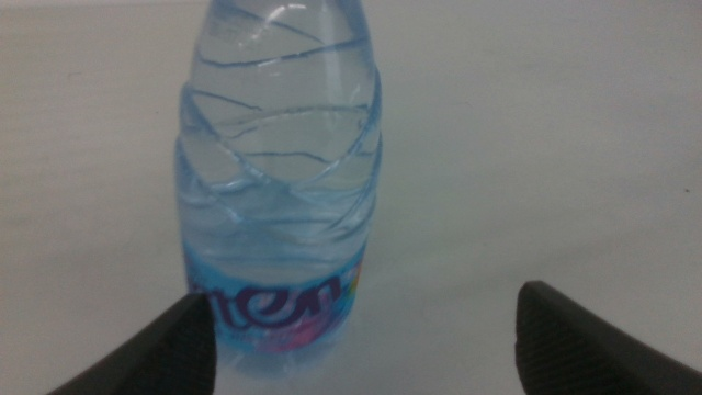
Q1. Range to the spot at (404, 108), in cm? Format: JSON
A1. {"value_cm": 37.2}

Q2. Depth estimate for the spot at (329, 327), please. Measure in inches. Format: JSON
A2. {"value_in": 8.3}

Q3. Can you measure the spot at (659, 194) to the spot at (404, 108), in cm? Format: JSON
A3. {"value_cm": 17.9}

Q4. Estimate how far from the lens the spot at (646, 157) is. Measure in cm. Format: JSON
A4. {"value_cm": 35.7}

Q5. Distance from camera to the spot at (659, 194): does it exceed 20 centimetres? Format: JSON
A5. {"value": true}

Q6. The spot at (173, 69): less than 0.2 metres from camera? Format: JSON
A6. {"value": false}

